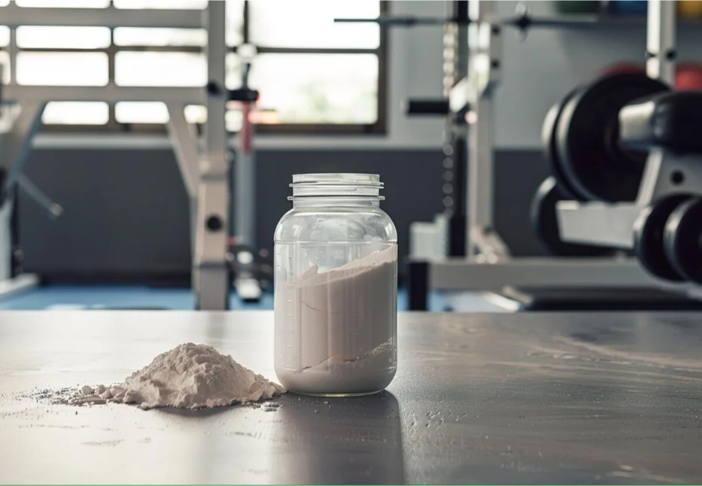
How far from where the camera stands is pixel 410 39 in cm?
549

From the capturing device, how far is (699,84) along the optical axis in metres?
4.39

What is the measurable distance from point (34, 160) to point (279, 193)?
62.6 inches

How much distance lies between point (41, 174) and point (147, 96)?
3.30m

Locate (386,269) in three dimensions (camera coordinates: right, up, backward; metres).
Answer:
(0.02, -0.02, -0.55)

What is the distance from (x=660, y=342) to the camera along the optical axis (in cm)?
83

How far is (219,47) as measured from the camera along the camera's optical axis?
234 cm

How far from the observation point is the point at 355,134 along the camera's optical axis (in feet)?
18.1

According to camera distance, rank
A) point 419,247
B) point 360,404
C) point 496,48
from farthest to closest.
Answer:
point 419,247
point 496,48
point 360,404

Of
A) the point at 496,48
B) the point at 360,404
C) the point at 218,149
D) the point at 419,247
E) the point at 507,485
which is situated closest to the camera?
the point at 507,485

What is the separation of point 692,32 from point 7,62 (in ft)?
14.2

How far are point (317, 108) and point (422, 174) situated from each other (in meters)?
0.83

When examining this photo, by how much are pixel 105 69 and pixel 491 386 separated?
515cm

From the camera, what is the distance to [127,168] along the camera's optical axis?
17.7 feet

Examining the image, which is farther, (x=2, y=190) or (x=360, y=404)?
(x=2, y=190)

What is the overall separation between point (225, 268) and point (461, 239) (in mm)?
1596

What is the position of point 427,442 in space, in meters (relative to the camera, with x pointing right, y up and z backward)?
(0.04, -0.10, -0.42)

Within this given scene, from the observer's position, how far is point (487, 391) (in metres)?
0.57

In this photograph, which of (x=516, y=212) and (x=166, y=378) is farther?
(x=516, y=212)

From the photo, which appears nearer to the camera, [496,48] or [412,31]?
[496,48]

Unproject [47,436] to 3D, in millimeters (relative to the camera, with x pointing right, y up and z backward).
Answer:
(-159, -101, -436)

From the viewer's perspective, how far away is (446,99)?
135 inches

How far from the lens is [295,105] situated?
5.53m
